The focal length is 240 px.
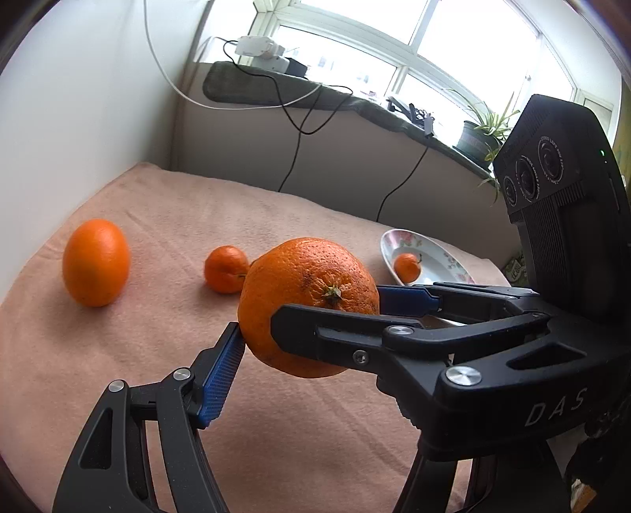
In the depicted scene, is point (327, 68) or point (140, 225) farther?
point (327, 68)

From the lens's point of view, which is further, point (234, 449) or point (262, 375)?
point (262, 375)

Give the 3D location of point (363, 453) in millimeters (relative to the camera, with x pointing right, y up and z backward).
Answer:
(37, -133, -127)

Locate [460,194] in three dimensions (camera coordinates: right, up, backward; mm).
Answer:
(403, 183, -546)

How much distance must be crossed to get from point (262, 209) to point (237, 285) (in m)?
0.151

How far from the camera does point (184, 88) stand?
345mm

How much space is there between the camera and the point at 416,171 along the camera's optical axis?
0.497 meters

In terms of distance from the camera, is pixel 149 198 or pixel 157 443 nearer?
pixel 157 443

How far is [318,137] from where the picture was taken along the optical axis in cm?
43.8

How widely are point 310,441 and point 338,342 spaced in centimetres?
11.1

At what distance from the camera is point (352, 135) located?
0.439 m

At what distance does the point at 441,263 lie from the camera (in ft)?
1.133

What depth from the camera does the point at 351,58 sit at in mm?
890

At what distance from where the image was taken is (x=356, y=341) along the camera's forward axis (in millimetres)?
67

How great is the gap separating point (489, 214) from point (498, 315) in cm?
71.0

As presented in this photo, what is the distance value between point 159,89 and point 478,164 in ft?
2.569

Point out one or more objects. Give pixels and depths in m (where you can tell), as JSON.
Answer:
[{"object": "pink cloth", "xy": [275, 414], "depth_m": 0.136}, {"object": "mandarin", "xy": [224, 269], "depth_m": 0.187}, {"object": "potted plant", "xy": [479, 134], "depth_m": 0.484}, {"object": "large orange", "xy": [308, 303]}, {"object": "windowsill", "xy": [315, 94], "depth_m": 0.385}, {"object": "floral plate", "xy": [433, 253], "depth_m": 0.353}]

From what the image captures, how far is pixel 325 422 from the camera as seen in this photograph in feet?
0.465
